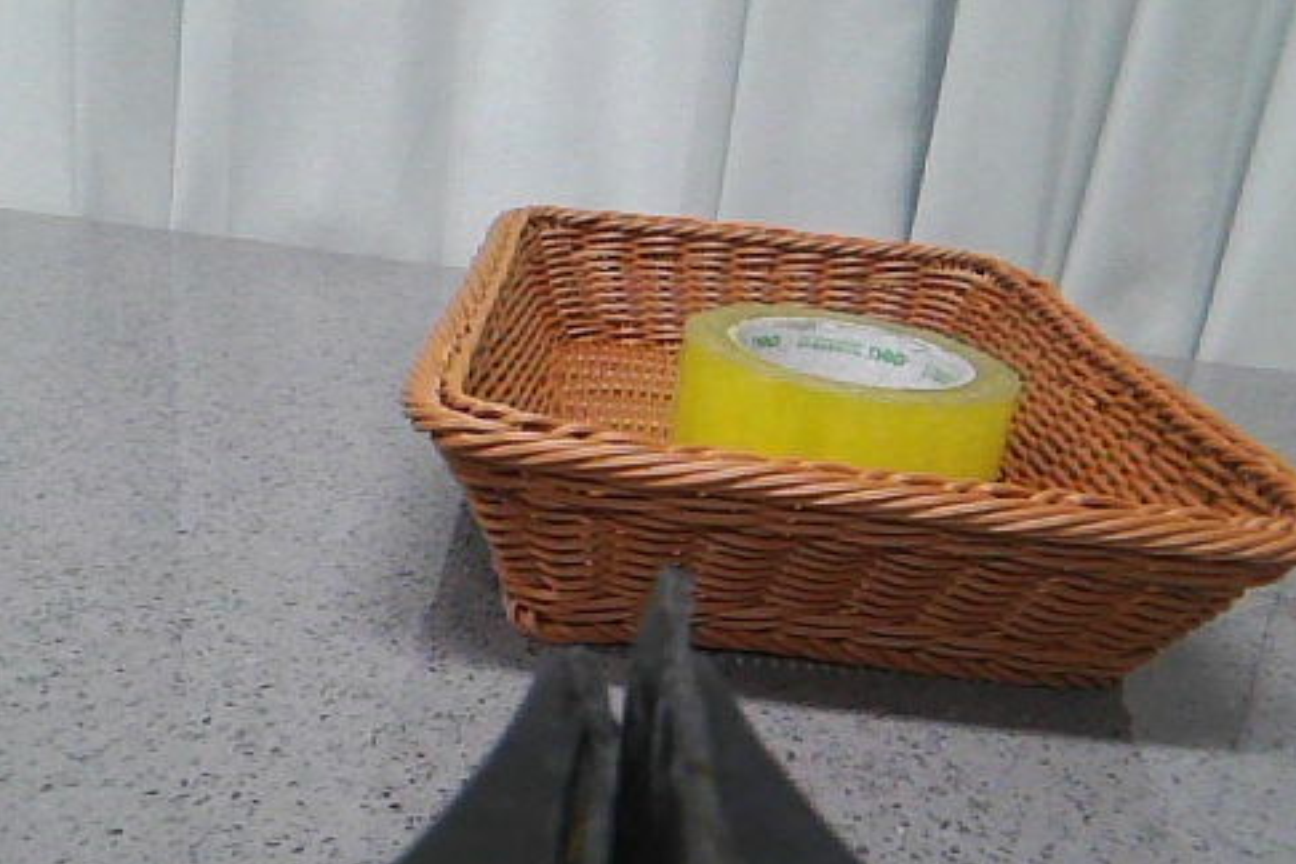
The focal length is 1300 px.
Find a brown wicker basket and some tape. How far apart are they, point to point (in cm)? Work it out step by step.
Brown wicker basket: at (1132, 510), depth ≈ 31.4 cm
Tape: at (812, 382), depth ≈ 38.9 cm
Offset in the image plane ≈ 7.5 cm
Depth offset = 38.9 − 31.4 = 7.5 cm
Distance = √(offset in the image plane² + depth offset²) = √(7.5² + 7.5²) = 10.6 cm
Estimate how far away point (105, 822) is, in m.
0.259
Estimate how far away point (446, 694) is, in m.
0.321
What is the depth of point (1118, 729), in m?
0.348
